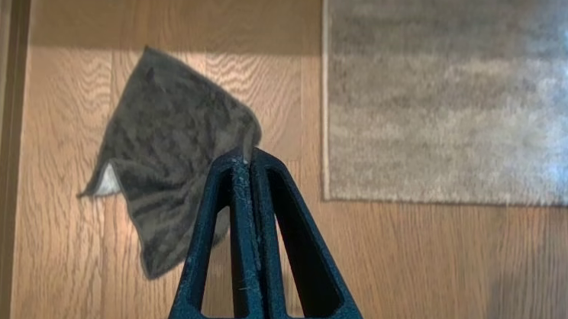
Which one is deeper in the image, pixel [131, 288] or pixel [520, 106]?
Comparing pixel [131, 288] and pixel [520, 106], the more distant object is pixel [520, 106].

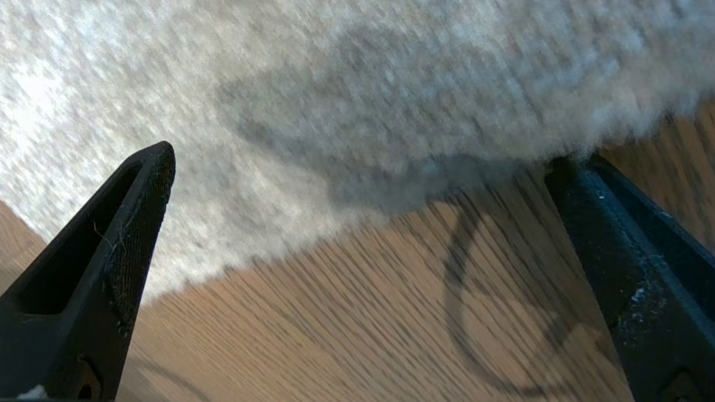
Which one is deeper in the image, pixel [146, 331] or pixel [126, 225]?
Comparing pixel [146, 331] and pixel [126, 225], the more distant object is pixel [146, 331].

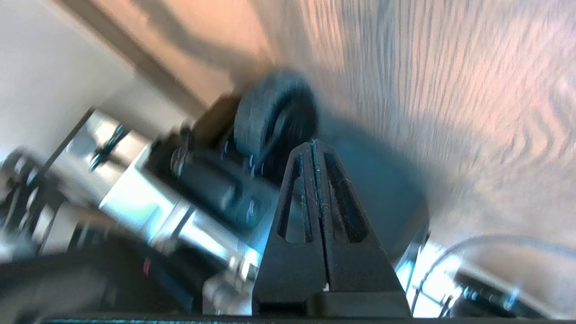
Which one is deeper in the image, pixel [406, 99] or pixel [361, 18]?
Comparing pixel [406, 99] and pixel [361, 18], the more distant object is pixel [406, 99].

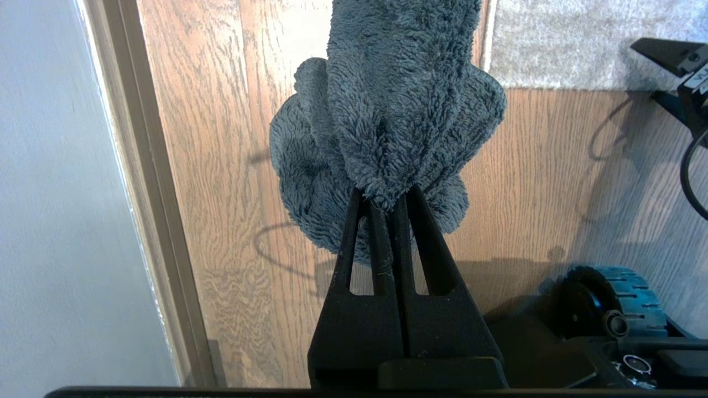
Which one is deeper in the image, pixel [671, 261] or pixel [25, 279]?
Comparing pixel [671, 261] and pixel [25, 279], the more distant object is pixel [671, 261].

